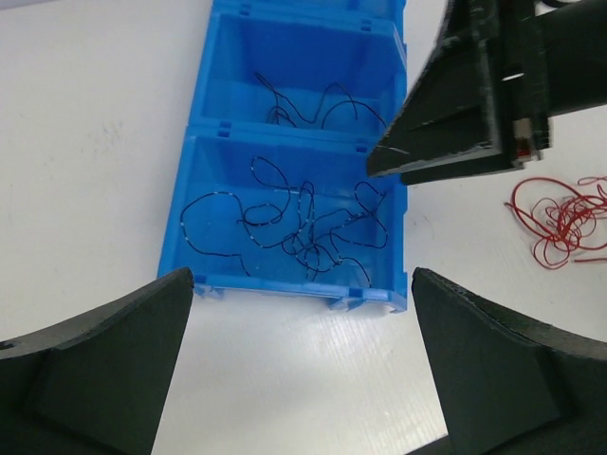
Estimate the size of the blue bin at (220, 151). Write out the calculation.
True size ≈ 23.8 cm
Edges: (172, 203), (403, 227)
Size in the image = √((403 − 172)² + (227 − 203)²) = 232 px
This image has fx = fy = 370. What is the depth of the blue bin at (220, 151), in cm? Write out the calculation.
Distance from the camera = focal length × true size / size in the image = 370 × 23.8 / 232 = 38.0 cm
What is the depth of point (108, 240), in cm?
43.0
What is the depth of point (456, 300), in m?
0.11
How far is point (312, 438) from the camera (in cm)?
38.7
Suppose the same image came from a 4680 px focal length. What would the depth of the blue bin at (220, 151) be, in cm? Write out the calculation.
Distance from the camera = focal length × true size / size in the image = 4680 × 23.8 / 232 = 480.1 cm
